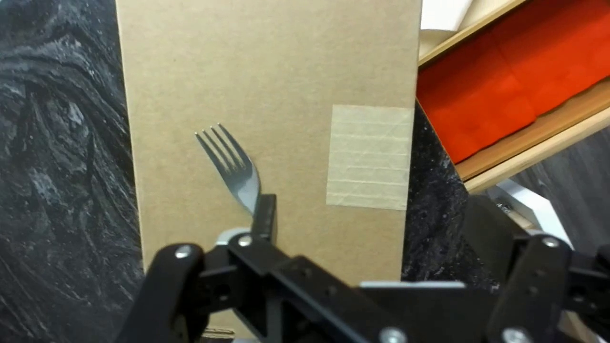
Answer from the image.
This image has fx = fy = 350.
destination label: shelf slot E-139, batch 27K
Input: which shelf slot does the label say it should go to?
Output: it should go to shelf slot E-139.
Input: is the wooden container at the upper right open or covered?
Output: it's open, so you can see the red stuff inside.
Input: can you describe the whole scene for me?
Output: a metal fork lies on a flat brown cardboard surface that has a square of pale tape strips on it, all on a dark marbled surface. at the upper right there's a light wooden tray or drawer with something bright red inside. black gripper parts stick into the view along the bottom.
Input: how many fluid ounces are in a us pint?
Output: there are 16 us fluid ounces in a us pint.
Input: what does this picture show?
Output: it's a top-down view of a black gripper at a fork on brown cardboard, with a wooden-edged container holding something red off to the side.
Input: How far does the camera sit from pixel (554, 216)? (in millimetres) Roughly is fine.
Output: approximately 387 mm
